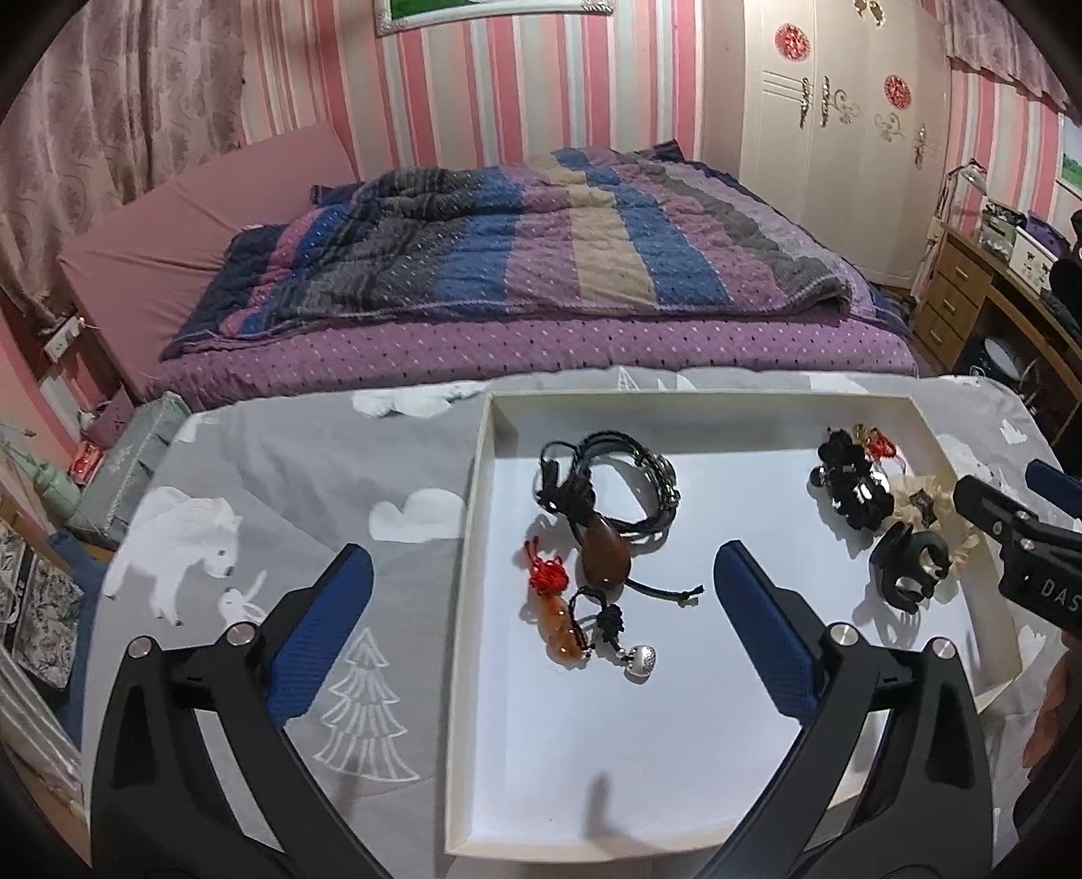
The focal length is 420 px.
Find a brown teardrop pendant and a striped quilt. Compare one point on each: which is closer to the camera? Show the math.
Brown teardrop pendant: pixel (606, 554), depth ~ 19.8 cm
Striped quilt: pixel (606, 233), depth ~ 107.2 cm
Depths: 19.8 < 107.2
Answer: brown teardrop pendant
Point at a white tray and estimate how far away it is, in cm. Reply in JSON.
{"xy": [565, 764], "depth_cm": 14.0}
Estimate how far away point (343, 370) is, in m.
0.842
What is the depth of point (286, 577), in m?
0.204
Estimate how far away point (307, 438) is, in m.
0.277
